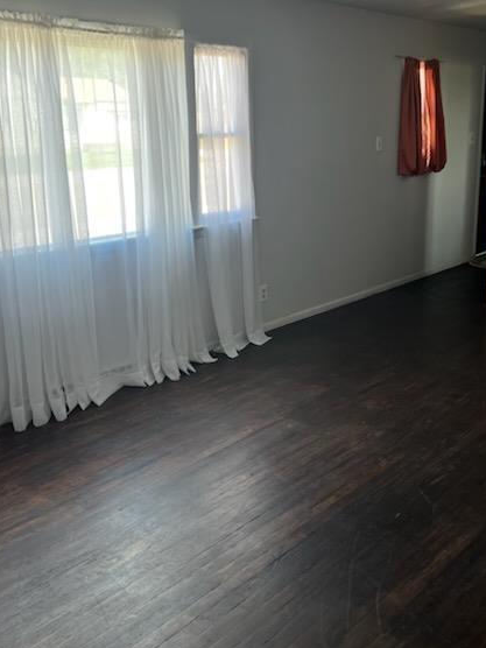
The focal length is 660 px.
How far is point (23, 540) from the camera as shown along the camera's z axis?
2654 mm

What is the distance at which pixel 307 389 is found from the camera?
4141mm

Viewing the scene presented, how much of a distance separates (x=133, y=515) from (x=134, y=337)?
1.58 m

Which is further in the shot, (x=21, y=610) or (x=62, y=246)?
(x=62, y=246)

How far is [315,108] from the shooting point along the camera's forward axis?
5362 mm

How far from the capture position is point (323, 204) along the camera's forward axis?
223 inches

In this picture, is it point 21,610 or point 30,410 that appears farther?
point 30,410

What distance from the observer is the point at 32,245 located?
349cm

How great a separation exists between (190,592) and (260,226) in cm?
323

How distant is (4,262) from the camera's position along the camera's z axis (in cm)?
340

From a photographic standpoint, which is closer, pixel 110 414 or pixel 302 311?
pixel 110 414

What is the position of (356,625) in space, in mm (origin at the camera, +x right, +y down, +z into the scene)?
(359, 959, 2190)

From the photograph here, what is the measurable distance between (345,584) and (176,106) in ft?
9.73

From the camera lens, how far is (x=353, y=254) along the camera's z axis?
614cm

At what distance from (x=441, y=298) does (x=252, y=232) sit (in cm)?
233

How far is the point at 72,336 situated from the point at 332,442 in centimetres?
157

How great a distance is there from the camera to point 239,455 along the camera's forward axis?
10.9 feet

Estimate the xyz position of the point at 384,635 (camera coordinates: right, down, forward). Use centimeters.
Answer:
(44, 97, 214)

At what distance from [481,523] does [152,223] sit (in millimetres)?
2498

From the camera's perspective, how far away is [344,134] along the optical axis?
18.8 feet

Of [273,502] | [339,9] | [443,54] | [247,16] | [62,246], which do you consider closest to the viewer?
[273,502]

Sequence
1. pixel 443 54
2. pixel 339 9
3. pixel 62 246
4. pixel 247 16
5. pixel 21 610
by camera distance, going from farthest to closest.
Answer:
pixel 443 54
pixel 339 9
pixel 247 16
pixel 62 246
pixel 21 610

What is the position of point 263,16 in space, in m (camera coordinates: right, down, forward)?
(0.16, -2.27, 4.73)
